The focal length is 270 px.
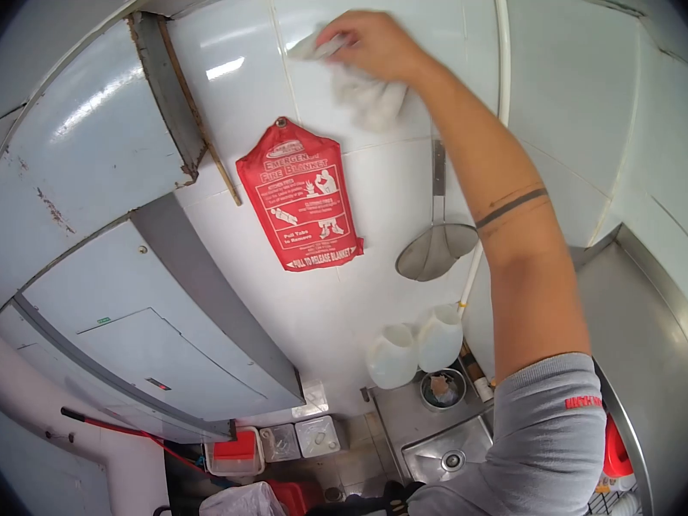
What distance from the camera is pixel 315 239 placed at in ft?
1.51

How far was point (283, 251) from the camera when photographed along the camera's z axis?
0.47 m

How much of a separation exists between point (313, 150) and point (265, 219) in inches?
5.55

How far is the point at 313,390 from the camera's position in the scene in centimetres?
152.4

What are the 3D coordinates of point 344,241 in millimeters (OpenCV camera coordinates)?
(1, -30, 478)

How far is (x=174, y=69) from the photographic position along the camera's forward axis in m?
0.21

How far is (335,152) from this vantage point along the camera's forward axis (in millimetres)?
372

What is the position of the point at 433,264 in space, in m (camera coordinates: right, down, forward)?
(0.205, 0.015, 0.587)

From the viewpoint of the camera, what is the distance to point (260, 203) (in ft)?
1.31

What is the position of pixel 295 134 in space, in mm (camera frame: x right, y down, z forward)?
(-70, -177, 347)

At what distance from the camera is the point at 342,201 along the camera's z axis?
1.398 feet

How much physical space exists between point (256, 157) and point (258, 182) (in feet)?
0.12

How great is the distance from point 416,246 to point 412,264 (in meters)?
0.06

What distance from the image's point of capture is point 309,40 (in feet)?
0.85

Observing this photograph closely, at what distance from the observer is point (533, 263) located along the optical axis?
0.19m
